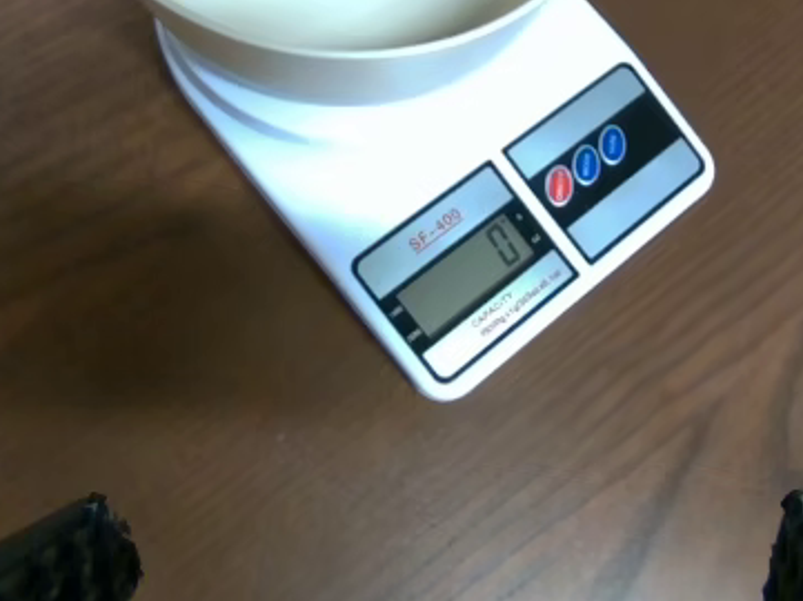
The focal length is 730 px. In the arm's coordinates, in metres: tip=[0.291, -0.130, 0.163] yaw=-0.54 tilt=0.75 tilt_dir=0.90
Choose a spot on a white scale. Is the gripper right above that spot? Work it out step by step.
White scale: at (468, 196)
Where the gripper would land: (395, 519)
Gap right in the picture ≈ 0.023 m
Gap up in the picture ≈ 0.117 m
Picture right, in the arm's axes = (cos(yaw), sin(yaw)) = (cos(-0.54), sin(-0.54)) = (0.858, -0.514)
Picture up, in the arm's axes = (-sin(yaw), cos(yaw)) = (0.514, 0.858)
Move = gap right × picture right + gap up × picture up = 0.023 × (0.858, -0.514) + 0.117 × (0.514, 0.858) = (0.080, 0.089) m
Goal = tip + move = (0.291, -0.130) + (0.080, 0.089) = (0.371, -0.041) m
Distance to move = √(0.080² + 0.089²) = 0.120 m
Lined up (within 0.02 m)? 0.120 ≥ 0.02, so no
